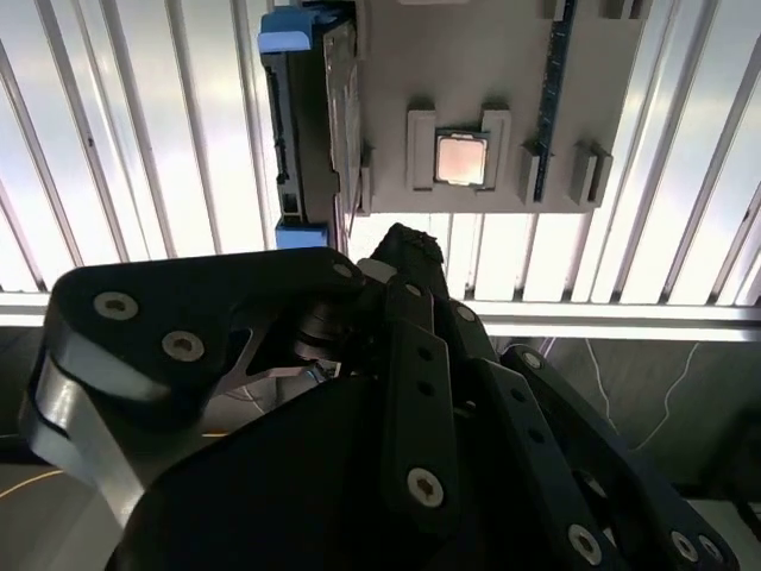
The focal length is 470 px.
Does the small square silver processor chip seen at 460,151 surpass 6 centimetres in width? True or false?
False
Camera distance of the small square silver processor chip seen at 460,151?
Approximately 30.7 centimetres
